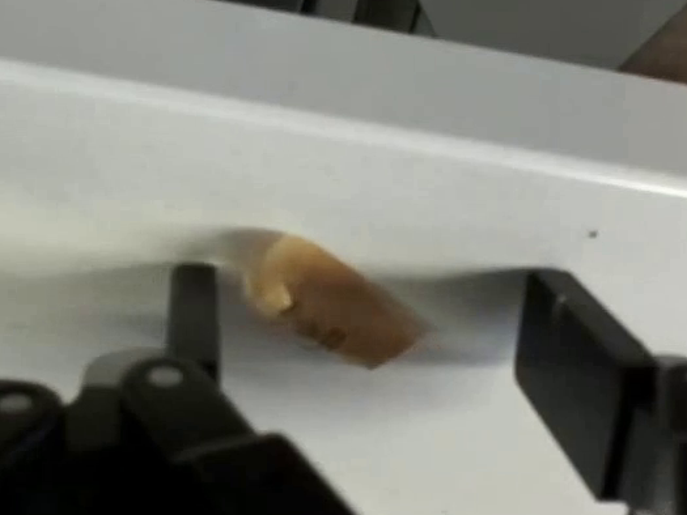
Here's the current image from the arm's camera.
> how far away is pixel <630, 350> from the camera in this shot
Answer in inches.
5.5 inches
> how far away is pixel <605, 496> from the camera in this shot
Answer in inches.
5.6 inches
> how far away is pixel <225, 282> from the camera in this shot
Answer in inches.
6.5 inches
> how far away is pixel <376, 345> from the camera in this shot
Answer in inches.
6.8 inches
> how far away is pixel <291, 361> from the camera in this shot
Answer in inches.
7.0 inches
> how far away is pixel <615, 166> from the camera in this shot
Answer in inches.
6.4 inches
